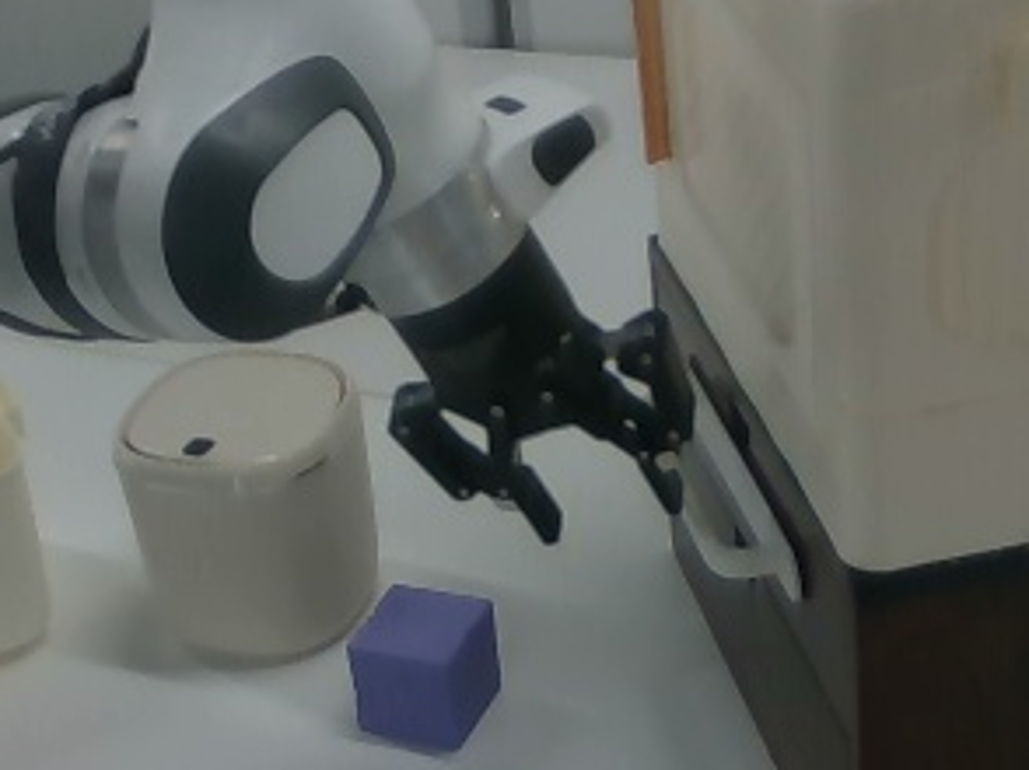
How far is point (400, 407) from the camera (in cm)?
98.3
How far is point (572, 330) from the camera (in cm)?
92.6
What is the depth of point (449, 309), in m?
0.90
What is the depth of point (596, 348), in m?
0.93
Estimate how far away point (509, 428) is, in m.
0.96
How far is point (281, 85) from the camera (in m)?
0.78
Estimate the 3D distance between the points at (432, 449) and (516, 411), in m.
0.05
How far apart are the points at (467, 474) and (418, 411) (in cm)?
4.2
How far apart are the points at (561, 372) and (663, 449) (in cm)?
6.7
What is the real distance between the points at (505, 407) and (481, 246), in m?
0.10
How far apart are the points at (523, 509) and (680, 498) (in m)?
0.07
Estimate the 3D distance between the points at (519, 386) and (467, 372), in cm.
4.4
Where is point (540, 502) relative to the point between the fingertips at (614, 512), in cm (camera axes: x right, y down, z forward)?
-3.5, -0.5, 0.1
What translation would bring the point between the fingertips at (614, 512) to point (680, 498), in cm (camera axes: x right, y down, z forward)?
2.9, -0.6, -2.4
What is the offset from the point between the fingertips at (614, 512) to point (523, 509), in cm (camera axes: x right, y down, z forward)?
-4.4, -0.2, -0.9
